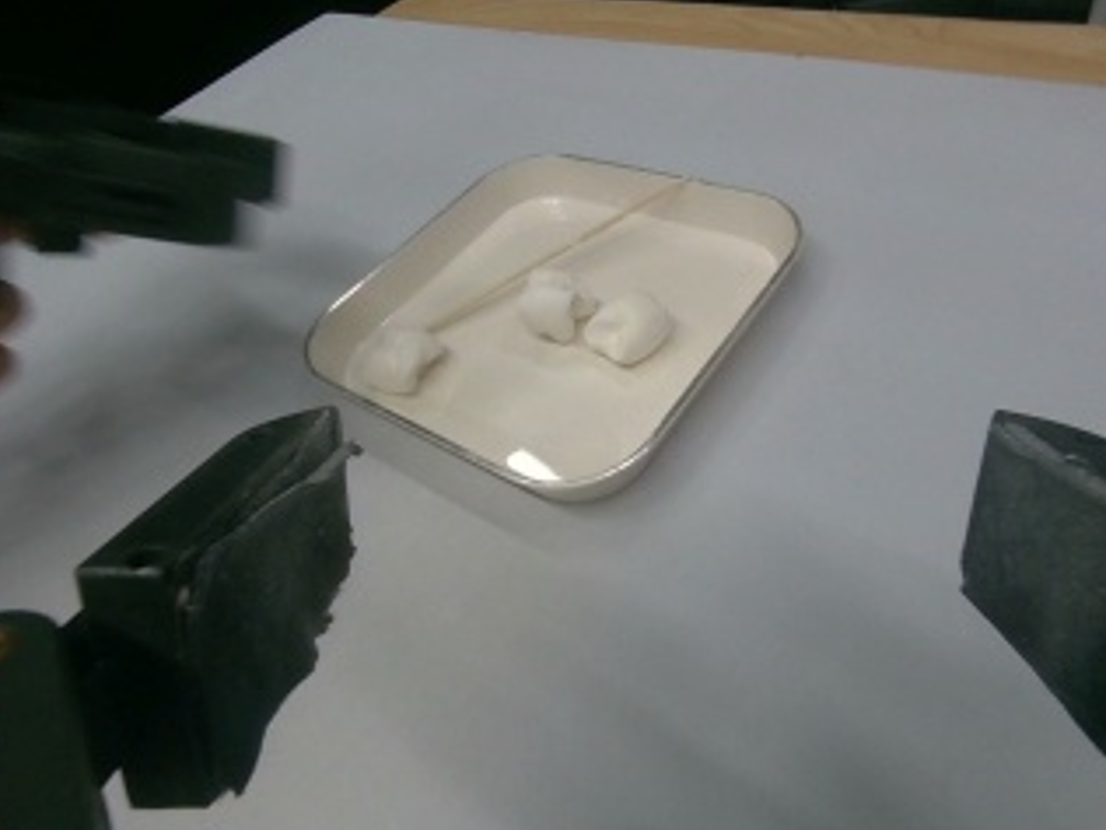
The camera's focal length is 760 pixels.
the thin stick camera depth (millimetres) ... 310
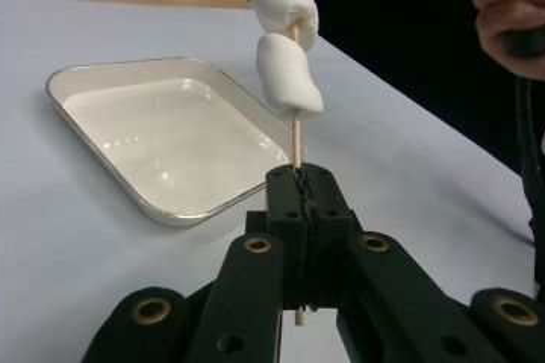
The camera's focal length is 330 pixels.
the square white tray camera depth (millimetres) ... 249
